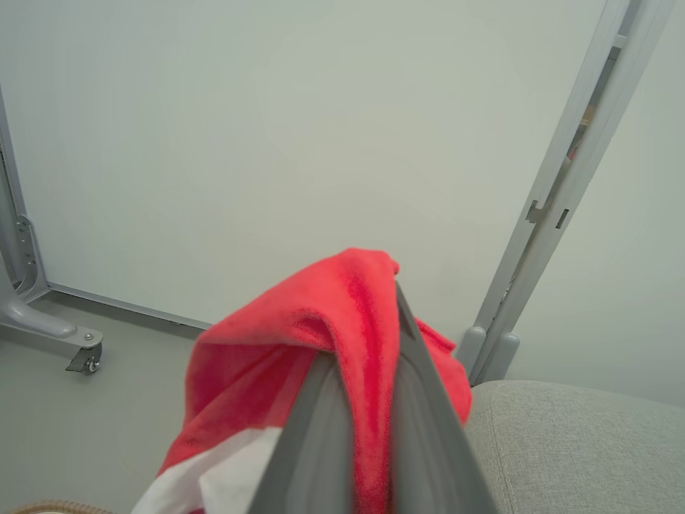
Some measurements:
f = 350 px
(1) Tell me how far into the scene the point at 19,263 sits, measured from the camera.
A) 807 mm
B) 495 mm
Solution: A
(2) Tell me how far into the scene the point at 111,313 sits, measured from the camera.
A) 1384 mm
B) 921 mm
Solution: B
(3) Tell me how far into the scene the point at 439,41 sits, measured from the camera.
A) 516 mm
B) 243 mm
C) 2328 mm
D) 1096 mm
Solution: A
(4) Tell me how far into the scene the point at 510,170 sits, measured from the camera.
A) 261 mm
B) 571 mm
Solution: B
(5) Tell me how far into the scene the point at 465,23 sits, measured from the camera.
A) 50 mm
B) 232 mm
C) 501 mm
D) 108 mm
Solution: C
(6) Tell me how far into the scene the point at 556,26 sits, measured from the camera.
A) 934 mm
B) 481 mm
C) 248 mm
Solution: B
